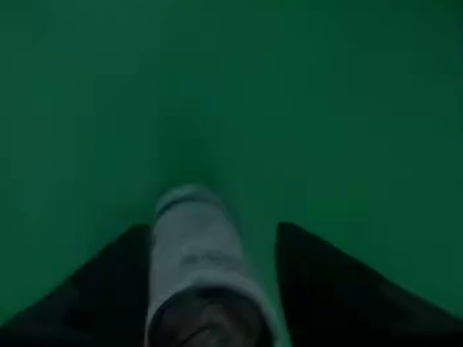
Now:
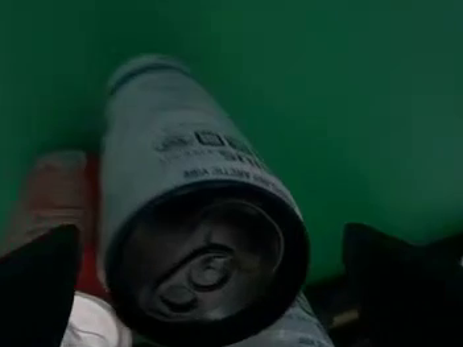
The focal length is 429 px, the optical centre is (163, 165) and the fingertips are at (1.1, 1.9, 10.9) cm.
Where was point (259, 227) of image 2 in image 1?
[242, 316]
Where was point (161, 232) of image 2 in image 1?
[184, 309]
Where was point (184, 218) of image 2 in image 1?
[197, 300]
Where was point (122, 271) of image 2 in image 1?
[156, 335]
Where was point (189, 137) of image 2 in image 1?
[201, 256]
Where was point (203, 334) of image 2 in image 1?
out of view
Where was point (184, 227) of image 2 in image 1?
[197, 306]
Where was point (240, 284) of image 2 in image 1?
out of view
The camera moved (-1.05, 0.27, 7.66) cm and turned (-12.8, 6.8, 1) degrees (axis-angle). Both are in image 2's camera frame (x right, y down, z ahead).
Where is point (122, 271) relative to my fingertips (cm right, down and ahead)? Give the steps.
Match in image 1: (156, 335)
Lens distortion: small
With the camera's turn undone = (156, 335) rotated by (12.8, -6.8, -1) degrees = (108, 233)
Parallax in y = 233 - 271 = -38 px
Pixels from centre = 233 - 165 = 68 px
Depth = (focal length · move down - pixels from centre · move ahead) / parallax = (429 · 0.27 - 68 · 7.66) / (-38) = (115.83 - 520.88) / (-38) = -405.05 / (-38) = 10.7 cm
Right of the camera = (x - centre x) · depth / focal length = (122 - 163) · 10.7 / 429 = -1.0 cm
Down from the camera = (y - centre y) · depth / focal length = (271 - 165) · 10.7 / 429 = 2.6 cm
Offset = (right, down, depth) - fingertips = (-1.0, 2.6, 10.7) - (1.1, 1.9, 10.9) = (-2.1, 0.7, -0.2) cm
Is that point where the fingertips would close? maybe
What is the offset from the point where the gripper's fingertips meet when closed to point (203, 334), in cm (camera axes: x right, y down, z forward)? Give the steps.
Match in image 1: out of view, so can't triangulate
Depth ≈ 11.7 cm
Right of the camera = (x - centre x) · depth / focal length = (203 - 163) · 11.7 / 429 = 1.1 cm
Down from the camera = (y - centre y) · depth / focal length = (334 - 165) · 11.7 / 429 = 4.6 cm
Offset = (right, down, depth) - fingertips = (1.1, 4.6, 11.7) - (1.1, 1.9, 10.9) = (0.0, 2.7, 0.8) cm
Is that point where the fingertips would close? no
